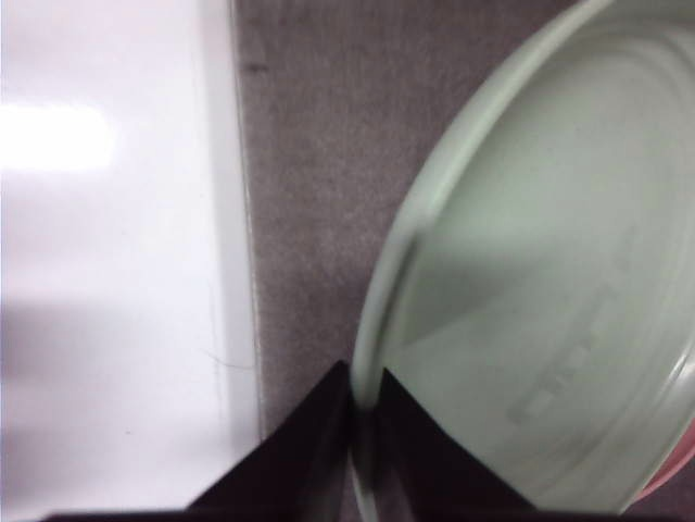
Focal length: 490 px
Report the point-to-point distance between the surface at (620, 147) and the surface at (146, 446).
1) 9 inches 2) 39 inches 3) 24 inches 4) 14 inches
1
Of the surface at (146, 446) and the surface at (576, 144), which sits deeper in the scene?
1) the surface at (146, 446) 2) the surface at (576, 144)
1
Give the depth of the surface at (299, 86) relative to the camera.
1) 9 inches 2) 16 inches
1
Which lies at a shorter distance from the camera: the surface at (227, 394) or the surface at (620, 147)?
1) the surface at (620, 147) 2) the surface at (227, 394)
1
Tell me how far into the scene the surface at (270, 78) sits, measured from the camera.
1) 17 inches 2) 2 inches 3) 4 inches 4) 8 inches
4
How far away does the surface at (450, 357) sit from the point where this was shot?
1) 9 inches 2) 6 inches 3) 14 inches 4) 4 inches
2
